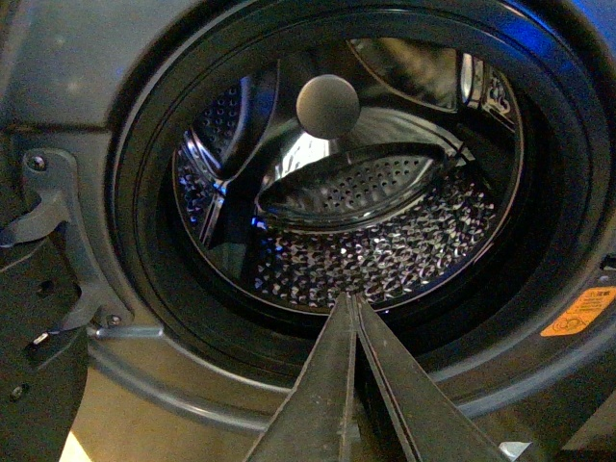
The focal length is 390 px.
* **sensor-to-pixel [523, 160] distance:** 33.5 centimetres
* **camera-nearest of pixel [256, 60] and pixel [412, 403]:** pixel [412, 403]
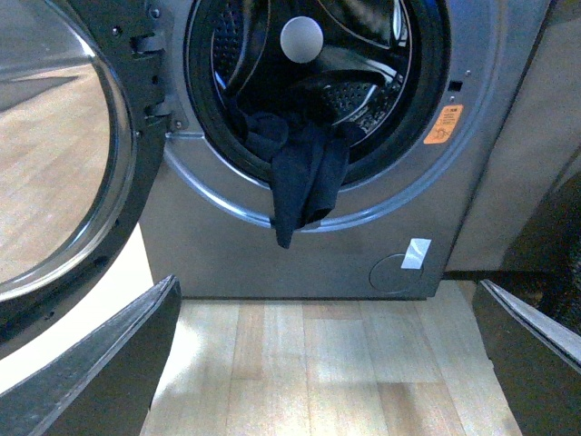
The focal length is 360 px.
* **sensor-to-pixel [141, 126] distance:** 45.2 centimetres
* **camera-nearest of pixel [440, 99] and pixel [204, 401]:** pixel [440, 99]
